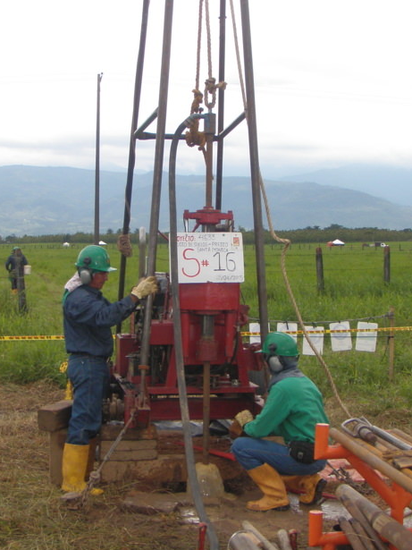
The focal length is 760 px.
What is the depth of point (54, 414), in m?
5.395
